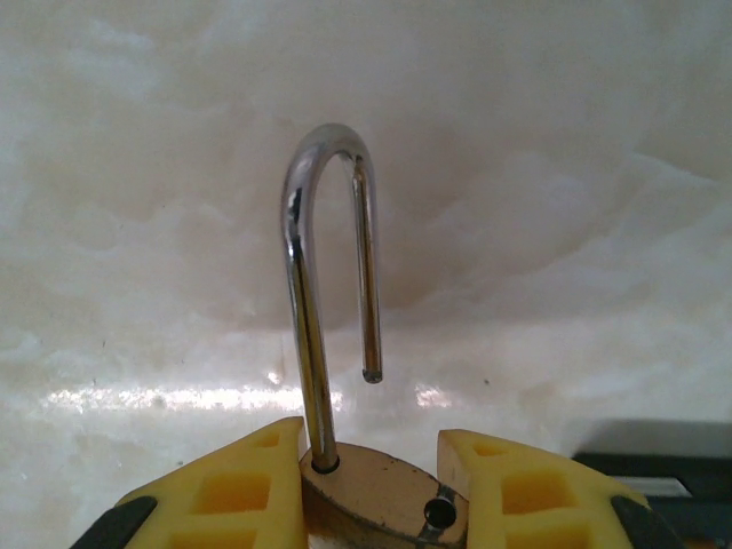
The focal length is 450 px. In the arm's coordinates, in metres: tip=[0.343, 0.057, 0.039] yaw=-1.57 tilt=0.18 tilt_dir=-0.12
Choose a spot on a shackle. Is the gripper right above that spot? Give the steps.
Shackle: at (301, 286)
Where the gripper would land: (365, 381)
Gap right in the image: about -0.011 m
Gap up in the image: about 0.039 m
Image right, in the arm's axes = (cos(yaw), sin(yaw)) = (cos(-1.57), sin(-1.57)) = (0.001, -1.000)
Image up, in the arm's axes = (-sin(yaw), cos(yaw)) = (1.000, 0.001)
Move = gap right * image right + gap up * image up = -0.011 * (0.001, -1.000) + 0.039 * (1.000, 0.001) = (0.039, 0.011) m
New position = tip + move = (0.343, 0.057) + (0.039, 0.011) = (0.382, 0.068) m
Distance to move = sqrt(0.039^2 + 0.011^2) = 0.041 m
Lined up (within 0.02 m)? 0.041 >= 0.02, so no
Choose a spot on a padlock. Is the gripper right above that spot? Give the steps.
Padlock: at (378, 501)
Where the gripper would land: (365, 381)
Gap right in the image: about 0.001 m
Gap up in the image: about 0.009 m (measured in the arm's xy plane; from this camera angle, the point appears below the landing spot)
Image right, in the arm's axes = (cos(yaw), sin(yaw)) = (cos(-1.57), sin(-1.57)) = (0.001, -1.000)
Image up, in the arm's axes = (-sin(yaw), cos(yaw)) = (1.000, 0.001)
Move = gap right * image right + gap up * image up = 0.001 * (0.001, -1.000) + 0.009 * (1.000, 0.001) = (0.009, -0.001) m
New position = tip + move = (0.343, 0.057) + (0.009, -0.001) = (0.352, 0.056) m
Distance to move = sqrt(0.009^2 + (-0.001)^2) = 0.009 m
Lined up (within 0.02 m)? 0.009 < 0.02, so yes
